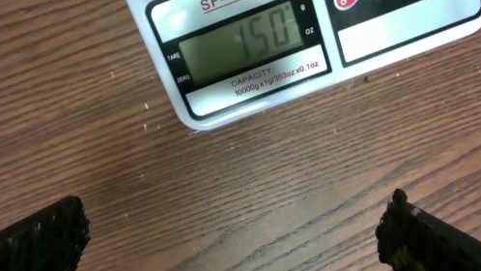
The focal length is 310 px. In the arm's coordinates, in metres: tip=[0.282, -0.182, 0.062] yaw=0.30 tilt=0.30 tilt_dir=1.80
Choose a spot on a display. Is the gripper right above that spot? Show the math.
Display: at (240, 40)
Spot straight below the gripper: (236, 148)
Error right in the picture ≈ 0.001 m
Error up in the picture ≈ 0.055 m
Picture right, in the arm's axes = (cos(yaw), sin(yaw)) = (cos(0.30), sin(0.30)) = (0.955, 0.296)
Picture up, in the arm's axes = (-sin(yaw), cos(yaw)) = (-0.296, 0.955)
Move = error right × picture right + error up × picture up = 0.001 × (0.955, 0.296) + 0.055 × (-0.296, 0.955) = (-0.015, 0.053) m
Goal = tip + move = (0.282, -0.182) + (-0.015, 0.053) = (0.267, -0.129) m
Distance to move = √((-0.015)² + 0.053²) = 0.055 m
Lined up (within 0.02 m)? 0.055 ≥ 0.02, so no
